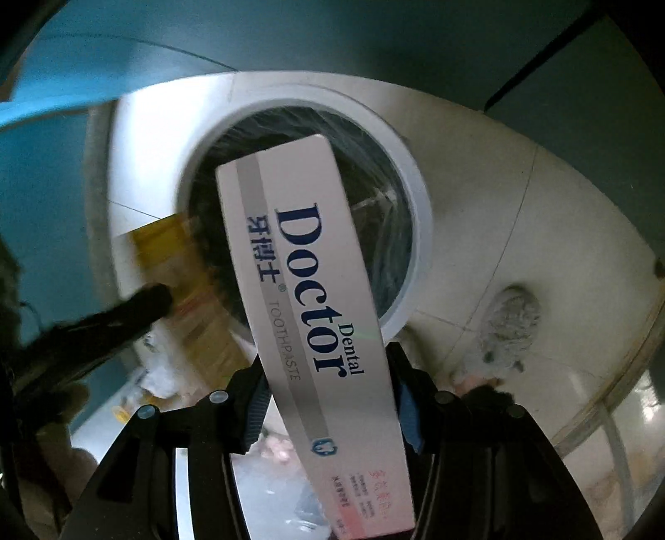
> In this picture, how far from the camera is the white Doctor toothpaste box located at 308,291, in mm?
87
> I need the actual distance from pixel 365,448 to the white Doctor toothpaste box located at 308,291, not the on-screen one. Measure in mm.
76
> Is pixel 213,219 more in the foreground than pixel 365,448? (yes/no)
No
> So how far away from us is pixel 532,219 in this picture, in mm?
308
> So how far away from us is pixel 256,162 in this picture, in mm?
84
